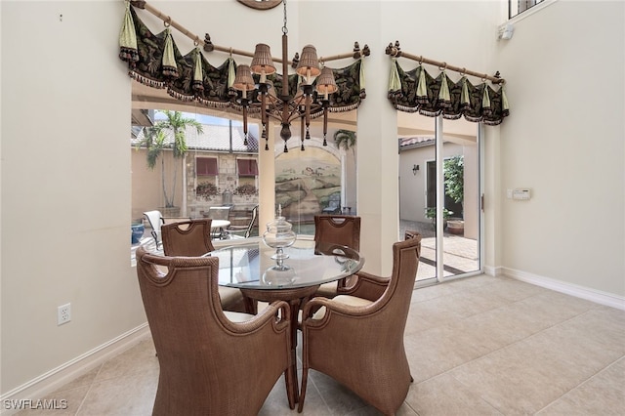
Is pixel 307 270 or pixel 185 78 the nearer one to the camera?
pixel 307 270

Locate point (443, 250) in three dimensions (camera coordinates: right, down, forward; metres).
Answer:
(1.85, 0.60, 3.84)

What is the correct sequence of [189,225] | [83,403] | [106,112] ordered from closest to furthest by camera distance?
[83,403]
[106,112]
[189,225]

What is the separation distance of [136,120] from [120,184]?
0.66 meters

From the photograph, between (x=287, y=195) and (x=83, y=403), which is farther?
(x=287, y=195)

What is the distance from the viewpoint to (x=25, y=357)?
5.38ft

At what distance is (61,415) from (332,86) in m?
2.58

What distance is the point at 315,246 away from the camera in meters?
2.56

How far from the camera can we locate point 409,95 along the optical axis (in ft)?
10.3

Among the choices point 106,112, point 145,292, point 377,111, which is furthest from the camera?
point 377,111

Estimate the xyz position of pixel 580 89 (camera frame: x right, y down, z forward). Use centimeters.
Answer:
(306, -135, 311)

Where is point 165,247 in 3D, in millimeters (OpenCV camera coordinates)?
(-1216, 327, 2258)

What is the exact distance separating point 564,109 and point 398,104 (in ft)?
6.56

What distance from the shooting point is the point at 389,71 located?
3152 millimetres

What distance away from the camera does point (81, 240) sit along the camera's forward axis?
192 centimetres

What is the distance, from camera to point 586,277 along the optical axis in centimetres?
313

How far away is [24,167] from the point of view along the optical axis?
1625 mm

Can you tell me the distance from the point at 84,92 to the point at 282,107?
4.60 feet

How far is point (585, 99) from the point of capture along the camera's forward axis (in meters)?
3.08

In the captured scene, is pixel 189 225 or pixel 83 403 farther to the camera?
pixel 189 225

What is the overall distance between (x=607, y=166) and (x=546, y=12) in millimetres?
2067

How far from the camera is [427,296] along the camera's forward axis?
3.24 metres

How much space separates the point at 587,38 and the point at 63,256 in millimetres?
5387
